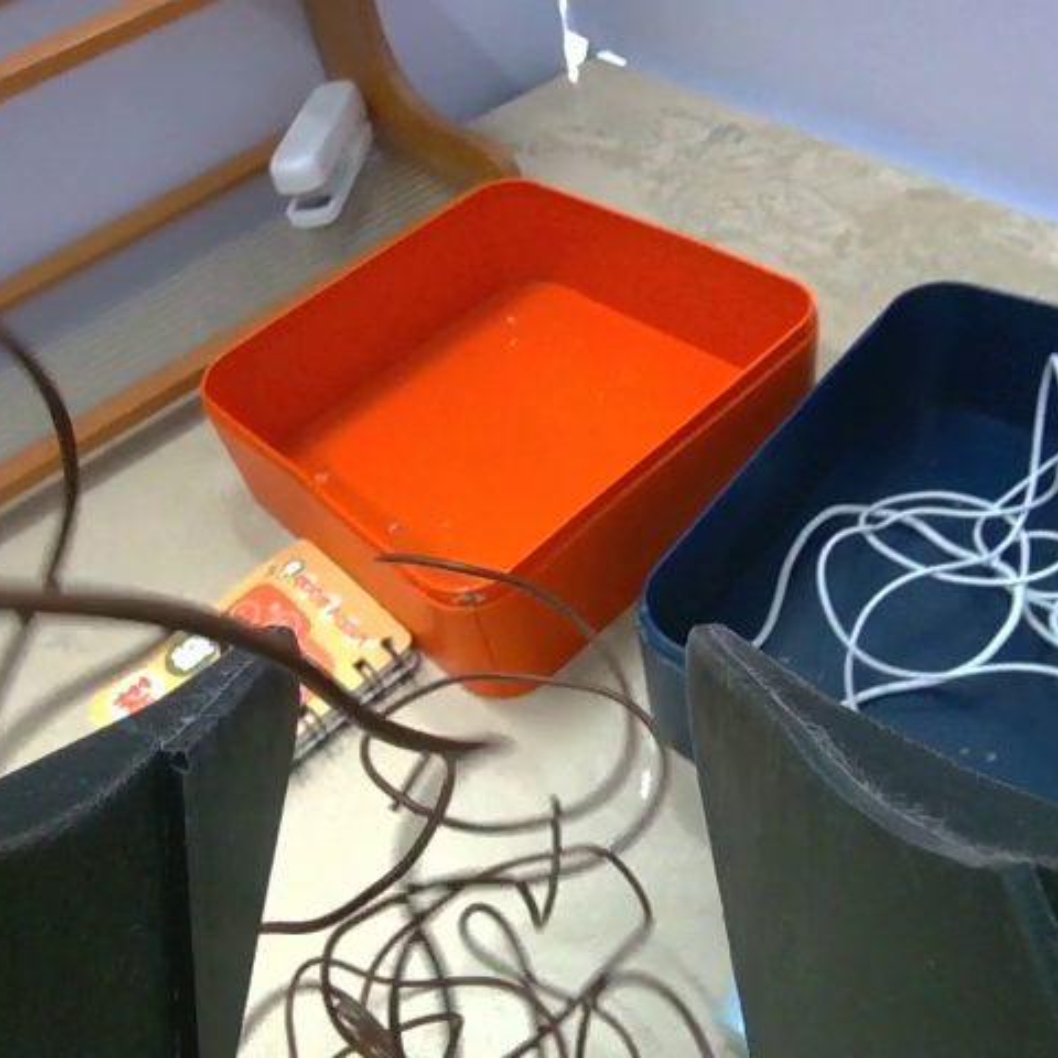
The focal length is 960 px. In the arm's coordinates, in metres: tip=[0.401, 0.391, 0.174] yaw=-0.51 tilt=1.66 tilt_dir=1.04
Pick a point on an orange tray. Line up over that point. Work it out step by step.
Orange tray: pixel (492, 408)
Spot straight below the gripper: (615, 992)
Offset right in the picture ≈ -0.033 m
Offset up in the picture ≈ 0.245 m
Picture right, in the arm's axes = (cos(yaw), sin(yaw)) = (cos(-0.51), sin(-0.51)) = (0.873, -0.488)
Picture up, in the arm's axes = (-sin(yaw), cos(yaw)) = (0.488, 0.873)
Move = offset right × picture right + offset up × picture up = -0.033 × (0.873, -0.488) + 0.245 × (0.488, 0.873) = (0.091, 0.230) m
Target = tip + move = (0.401, 0.391) + (0.091, 0.230) = (0.492, 0.621) m
Distance to move = √(0.091² + 0.230²) = 0.247 m
Lined up before moving (within 0.02 m)? 0.247 ≥ 0.02, so no
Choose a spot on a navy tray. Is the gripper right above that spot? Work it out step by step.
Navy tray: pixel (913, 413)
Spot straight below the gripper: (615, 992)
Offset right in the picture ≈ 0.133 m
Offset up in the picture ≈ 0.197 m
Picture right, in the arm's axes = (cos(yaw), sin(yaw)) = (cos(-0.51), sin(-0.51)) = (0.873, -0.488)
Picture up, in the arm's axes = (-sin(yaw), cos(yaw)) = (0.488, 0.873)
Move = offset right × picture right + offset up × picture up = 0.133 × (0.873, -0.488) + 0.197 × (0.488, 0.873) = (0.212, 0.107) m
Target = tip + move = (0.401, 0.391) + (0.212, 0.107) = (0.613, 0.498) m
Distance to move = √(0.212² + 0.107²) = 0.237 m
Lined up (within 0.02 m)? 0.237 ≥ 0.02, so no
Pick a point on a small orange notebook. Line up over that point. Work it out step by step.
Small orange notebook: pixel (298, 596)
Spot straight below the gripper: (615, 992)
Offset right in the picture ≈ -0.107 m
Offset up in the picture ≈ 0.146 m
Picture right, in the arm's axes = (cos(yaw), sin(yaw)) = (cos(-0.51), sin(-0.51)) = (0.873, -0.488)
Picture up, in the arm's axes = (-sin(yaw), cos(yaw)) = (0.488, 0.873)
Move = offset right × picture right + offset up × picture up = -0.107 × (0.873, -0.488) + 0.146 × (0.488, 0.873) = (-0.022, 0.180) m
Target = tip + move = (0.401, 0.391) + (-0.022, 0.180) = (0.379, 0.571) m
Distance to move = √((-0.022)² + 0.180²) = 0.181 m
Lined up before moving (within 0.02 m)? 0.181 ≥ 0.02, so no
